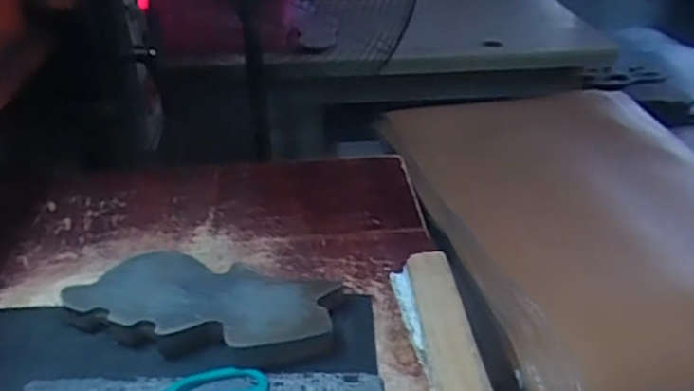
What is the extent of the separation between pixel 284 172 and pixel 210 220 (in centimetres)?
12.0

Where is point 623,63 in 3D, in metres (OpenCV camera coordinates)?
(0.904, -0.433, 2.173)

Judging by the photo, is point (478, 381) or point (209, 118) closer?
point (478, 381)

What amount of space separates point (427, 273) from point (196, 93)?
3.071 feet

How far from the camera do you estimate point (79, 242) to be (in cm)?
65.2

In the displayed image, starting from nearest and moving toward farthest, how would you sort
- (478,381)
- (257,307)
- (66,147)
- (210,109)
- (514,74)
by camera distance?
(478,381), (257,307), (66,147), (210,109), (514,74)

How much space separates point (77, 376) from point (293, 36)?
4.153 ft

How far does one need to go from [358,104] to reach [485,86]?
0.359m

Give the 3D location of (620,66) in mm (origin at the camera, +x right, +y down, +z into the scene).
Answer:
(887, -417, 2153)

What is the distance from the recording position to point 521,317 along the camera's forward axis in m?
0.965

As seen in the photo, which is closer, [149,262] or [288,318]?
[288,318]

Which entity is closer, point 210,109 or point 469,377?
point 469,377

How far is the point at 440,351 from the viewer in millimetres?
501

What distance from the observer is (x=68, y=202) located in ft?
2.365

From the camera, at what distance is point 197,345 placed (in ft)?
1.621

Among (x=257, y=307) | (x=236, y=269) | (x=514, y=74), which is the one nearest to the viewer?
(x=257, y=307)

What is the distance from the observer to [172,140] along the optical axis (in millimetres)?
1366

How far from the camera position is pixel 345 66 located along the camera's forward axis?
1745mm

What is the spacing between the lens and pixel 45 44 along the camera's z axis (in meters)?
0.821

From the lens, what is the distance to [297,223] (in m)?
0.671

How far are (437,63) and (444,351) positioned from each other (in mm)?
1331

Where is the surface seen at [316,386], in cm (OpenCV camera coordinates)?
(-2.2, 13.6, 47.4)

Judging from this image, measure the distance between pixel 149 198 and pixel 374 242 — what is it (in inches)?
10.02
